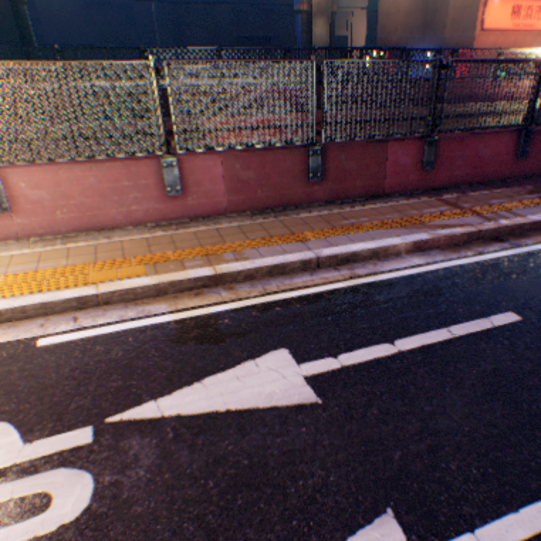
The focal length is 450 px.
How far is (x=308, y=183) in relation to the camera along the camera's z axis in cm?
807

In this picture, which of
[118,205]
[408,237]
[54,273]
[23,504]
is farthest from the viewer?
[118,205]

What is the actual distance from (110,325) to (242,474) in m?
2.69

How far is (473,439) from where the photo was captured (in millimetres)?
3322

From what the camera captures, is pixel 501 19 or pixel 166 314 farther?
pixel 501 19

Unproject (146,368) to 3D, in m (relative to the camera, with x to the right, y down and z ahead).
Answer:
(-1.17, 0.97, 4.46)

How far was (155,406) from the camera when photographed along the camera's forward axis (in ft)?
12.9

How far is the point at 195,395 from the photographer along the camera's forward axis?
4.04 m

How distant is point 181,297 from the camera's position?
573cm

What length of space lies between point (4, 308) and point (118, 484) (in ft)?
9.61

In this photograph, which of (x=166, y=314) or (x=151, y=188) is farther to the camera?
(x=151, y=188)

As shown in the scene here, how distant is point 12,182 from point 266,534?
6006 millimetres

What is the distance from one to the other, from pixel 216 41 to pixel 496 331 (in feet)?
159

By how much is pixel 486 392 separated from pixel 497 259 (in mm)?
3208

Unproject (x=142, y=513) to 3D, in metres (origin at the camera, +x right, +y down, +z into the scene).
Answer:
(-0.84, 1.63, 2.98)

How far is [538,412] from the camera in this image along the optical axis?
3533 mm

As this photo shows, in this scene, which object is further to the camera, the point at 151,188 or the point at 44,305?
the point at 151,188

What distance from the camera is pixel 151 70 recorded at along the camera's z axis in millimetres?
6564

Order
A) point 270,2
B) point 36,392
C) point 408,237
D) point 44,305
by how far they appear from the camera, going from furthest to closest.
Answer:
1. point 270,2
2. point 408,237
3. point 44,305
4. point 36,392

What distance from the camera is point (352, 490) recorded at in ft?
9.81

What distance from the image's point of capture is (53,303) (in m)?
5.40

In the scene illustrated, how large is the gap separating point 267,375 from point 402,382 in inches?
49.8

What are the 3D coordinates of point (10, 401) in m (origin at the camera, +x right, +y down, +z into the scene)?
(-2.24, 1.17, 4.15)
